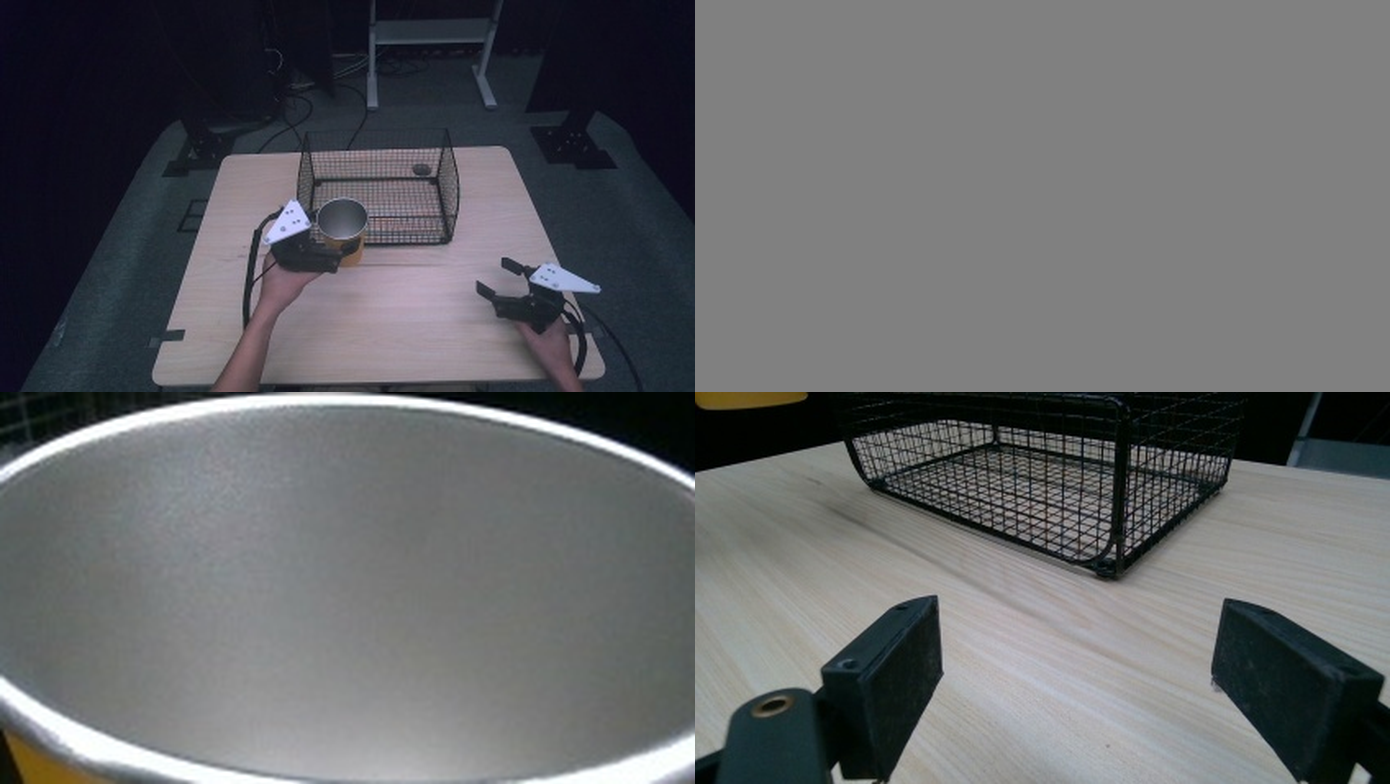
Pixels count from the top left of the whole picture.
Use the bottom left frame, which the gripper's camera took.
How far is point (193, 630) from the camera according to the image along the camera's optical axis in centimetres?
9.6

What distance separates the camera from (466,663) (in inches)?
3.98

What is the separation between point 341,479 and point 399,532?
11 millimetres

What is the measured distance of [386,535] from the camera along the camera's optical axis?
0.10 metres

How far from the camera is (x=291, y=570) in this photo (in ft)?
0.33

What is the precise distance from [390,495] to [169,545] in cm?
3.0

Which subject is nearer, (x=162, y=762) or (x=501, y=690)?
(x=162, y=762)

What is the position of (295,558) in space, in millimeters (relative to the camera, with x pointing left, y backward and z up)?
(8, -100, 4)

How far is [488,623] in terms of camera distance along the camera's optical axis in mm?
98

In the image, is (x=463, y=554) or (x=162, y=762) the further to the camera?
(x=463, y=554)

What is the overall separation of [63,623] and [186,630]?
0.78 inches

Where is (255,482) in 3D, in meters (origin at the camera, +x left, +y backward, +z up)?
(0.012, -0.095, 0.014)

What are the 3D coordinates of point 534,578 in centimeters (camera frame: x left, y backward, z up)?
(-2.3, -9.2, 0.1)

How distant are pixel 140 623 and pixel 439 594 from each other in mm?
41

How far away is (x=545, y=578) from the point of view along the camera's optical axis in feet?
0.30

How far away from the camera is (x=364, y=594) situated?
10.3cm

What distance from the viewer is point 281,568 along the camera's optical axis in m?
0.10

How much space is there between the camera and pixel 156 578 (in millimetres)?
90
